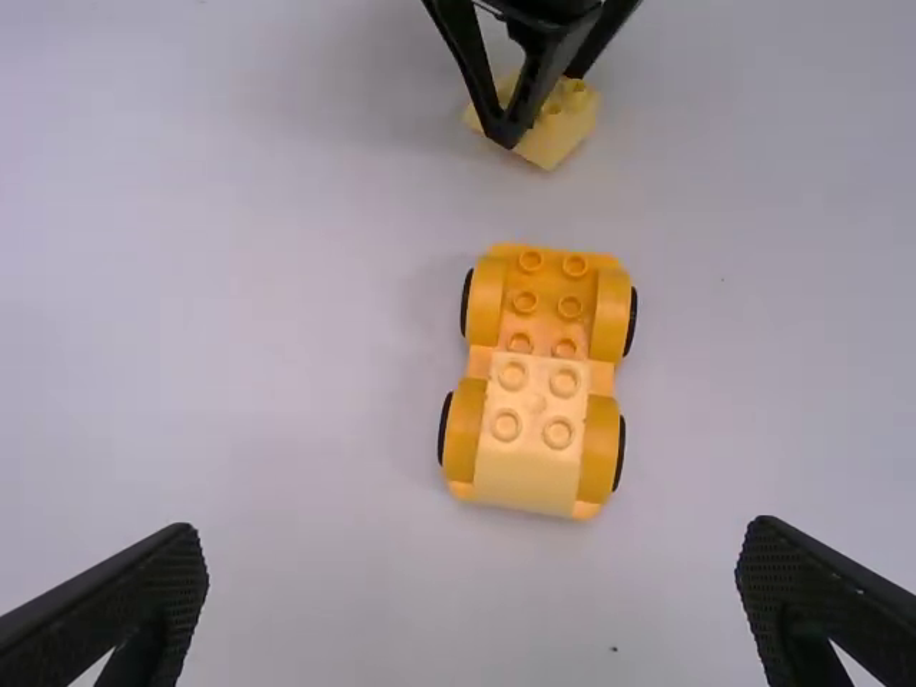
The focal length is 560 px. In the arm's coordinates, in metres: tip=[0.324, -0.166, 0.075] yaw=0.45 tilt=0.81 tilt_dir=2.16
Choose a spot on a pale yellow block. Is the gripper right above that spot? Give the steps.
Pale yellow block: pixel (530, 450)
Spot straight below the gripper: (517, 550)
Offset right in the image ≈ 0.007 m
Offset up in the image ≈ 0.029 m
Image right, in the arm's axes = (cos(yaw), sin(yaw)) = (cos(0.45), sin(0.45)) = (0.900, 0.435)
Image up, in the arm's axes = (-sin(yaw), cos(yaw)) = (-0.435, 0.900)
Move = offset right · image right + offset up · image up = 0.007 · (0.900, 0.435) + 0.029 · (-0.435, 0.900) = (-0.006, 0.029) m
New position = tip + move = (0.324, -0.166) + (-0.006, 0.029) = (0.318, -0.137) m
Distance to move = √((-0.006)² + 0.029²) = 0.030 m
Lined up (within 0.02 m)? 0.030 ≥ 0.02, so no
